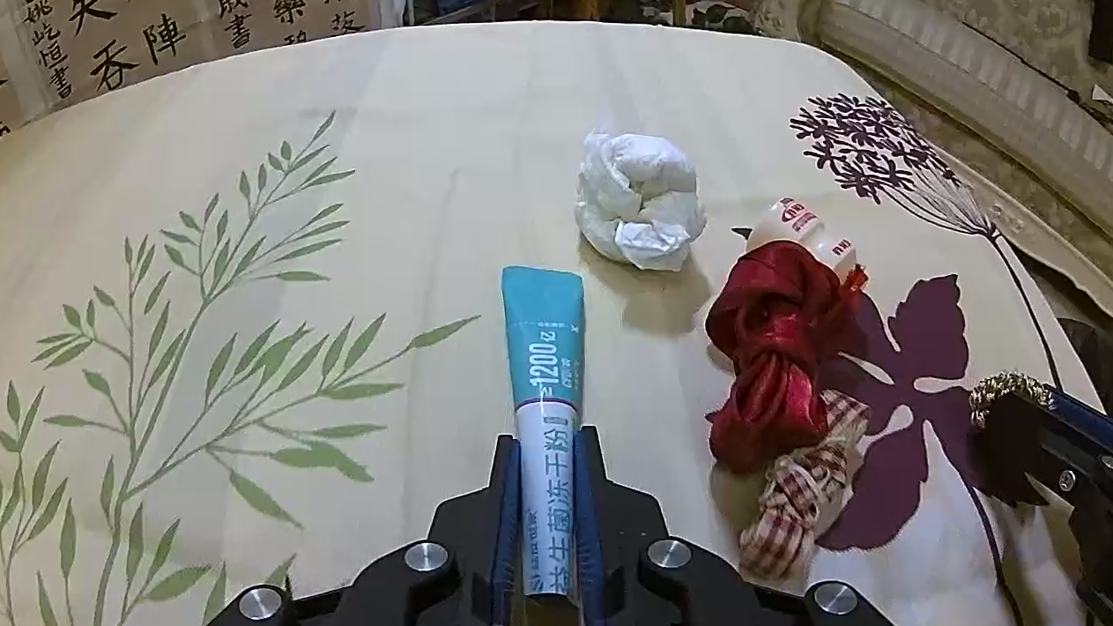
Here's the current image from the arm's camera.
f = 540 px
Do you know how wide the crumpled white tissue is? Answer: A gripper closing on the crumpled white tissue needs an opening of about 1.5 inches.
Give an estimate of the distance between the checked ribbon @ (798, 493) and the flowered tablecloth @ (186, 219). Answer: A string stretched from the checked ribbon to the flowered tablecloth would measure 9.3 inches.
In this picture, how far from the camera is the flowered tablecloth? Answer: The flowered tablecloth sits 7.3 inches from the camera.
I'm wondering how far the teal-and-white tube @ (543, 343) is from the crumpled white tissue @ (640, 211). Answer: From the crumpled white tissue to the teal-and-white tube it is 2.1 inches.
